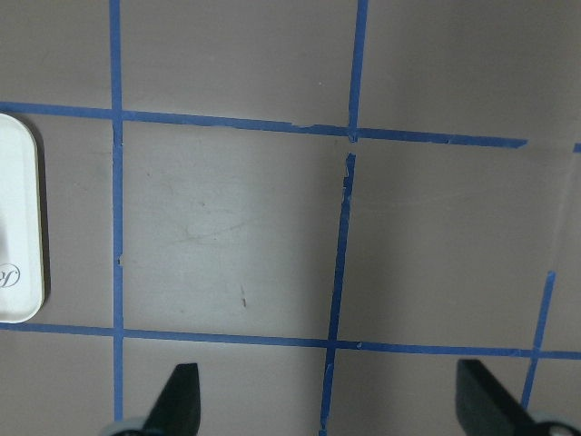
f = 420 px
The camera's distance to the surface at 95,148 comes out to 43.0cm.
The depth of the surface at 490,111 is 43.4cm.
The surface at 460,37 lies at roughly 41.8cm from the camera.
The surface at 211,339 lies at a distance from the surface at 95,148 of about 24.1cm.
By my estimate, the surface at 379,216 is 45.4cm from the camera.
The camera depth at the surface at 215,95 is 42.3cm.
From the lens, the surface at 211,339 is about 47.8cm away.
